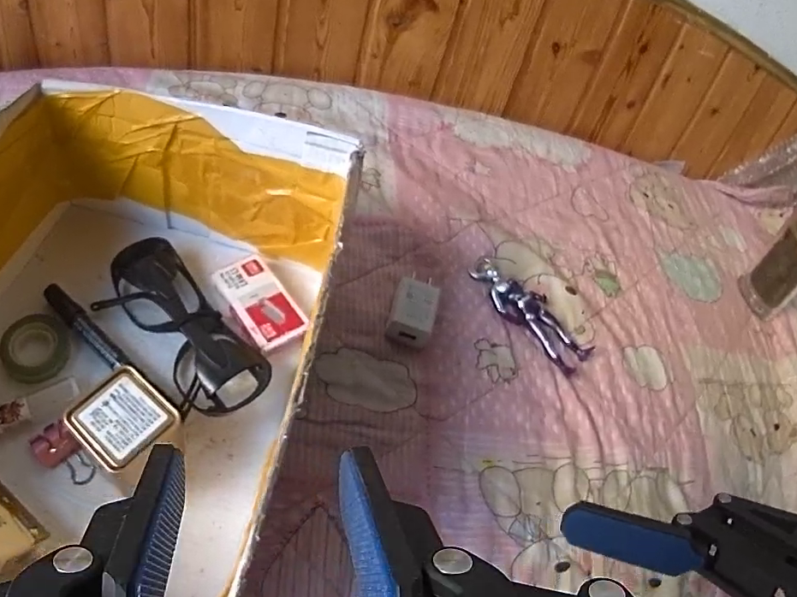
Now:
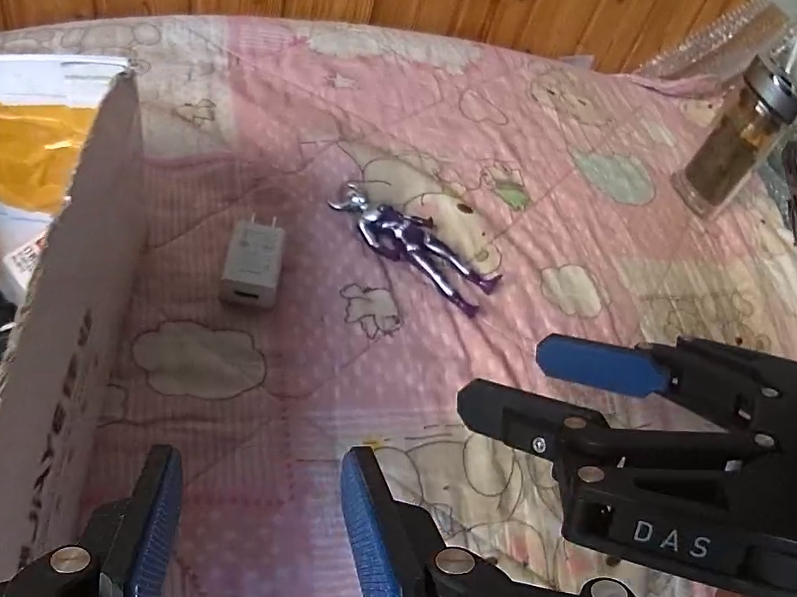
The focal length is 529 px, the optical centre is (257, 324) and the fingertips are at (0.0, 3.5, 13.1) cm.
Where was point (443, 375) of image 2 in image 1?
[544, 419]
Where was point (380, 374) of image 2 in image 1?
[498, 411]
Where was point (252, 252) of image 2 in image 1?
[415, 303]
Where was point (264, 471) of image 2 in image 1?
[410, 471]
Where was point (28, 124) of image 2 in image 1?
[257, 170]
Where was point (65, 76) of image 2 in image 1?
[306, 142]
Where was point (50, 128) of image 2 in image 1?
[275, 177]
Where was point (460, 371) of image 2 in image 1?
[557, 418]
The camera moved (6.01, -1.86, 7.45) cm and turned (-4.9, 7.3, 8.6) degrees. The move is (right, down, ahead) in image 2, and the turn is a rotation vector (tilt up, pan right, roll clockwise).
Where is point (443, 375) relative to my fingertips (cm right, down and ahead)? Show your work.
Match in image 1: (544, 419)
Lens distortion: too large to triangulate
Estimated depth ~ 27.6 cm
Right of the camera ~ 10.2 cm
Down from the camera ~ 2.8 cm
From the fingertips = (right, down, depth) - fingertips = (10.2, 2.8, 27.6) - (0.0, 3.5, 13.1) = (10.2, -0.7, 14.5) cm
Between the fingers? no
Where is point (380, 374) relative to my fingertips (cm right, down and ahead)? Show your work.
Match in image 1: (498, 411)
Lens distortion: too large to triangulate
Estimated depth ~ 27.4 cm
Right of the camera ~ 6.5 cm
Down from the camera ~ 2.7 cm
From the fingertips = (right, down, depth) - fingertips = (6.5, 2.7, 27.4) - (0.0, 3.5, 13.1) = (6.5, -0.8, 14.3) cm
Between the fingers? no
